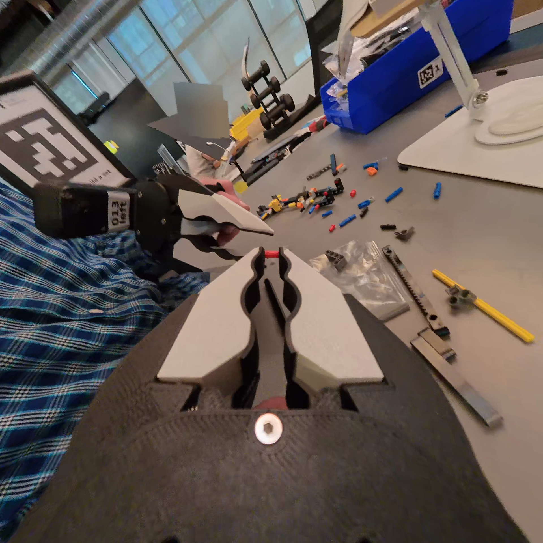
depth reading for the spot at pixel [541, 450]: 103 millimeters.
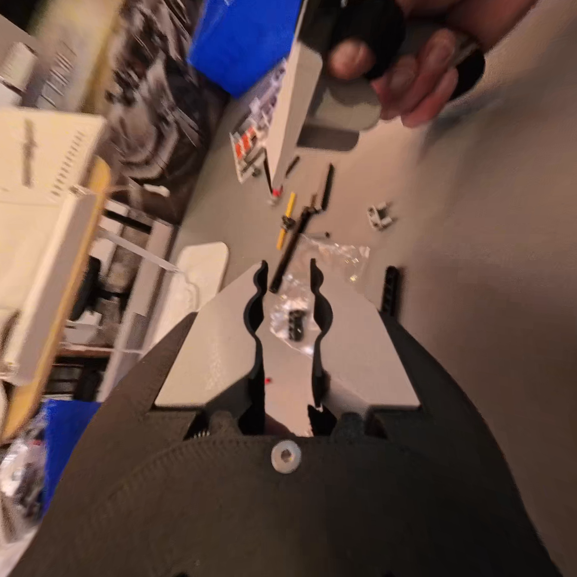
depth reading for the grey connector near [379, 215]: 212 millimeters.
